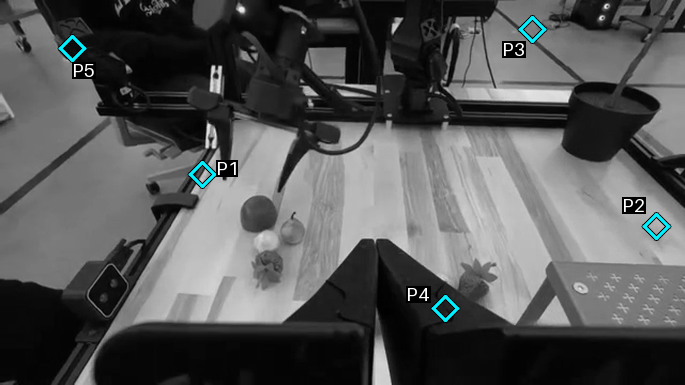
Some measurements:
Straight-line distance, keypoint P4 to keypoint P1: 55.4 centimeters.
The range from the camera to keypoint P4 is 6.3 centimeters.
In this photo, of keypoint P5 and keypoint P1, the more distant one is keypoint P5.
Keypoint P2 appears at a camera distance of 47.0 centimeters.
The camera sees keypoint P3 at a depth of 409.2 centimeters.
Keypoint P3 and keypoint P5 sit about 472.3 centimeters from each other.
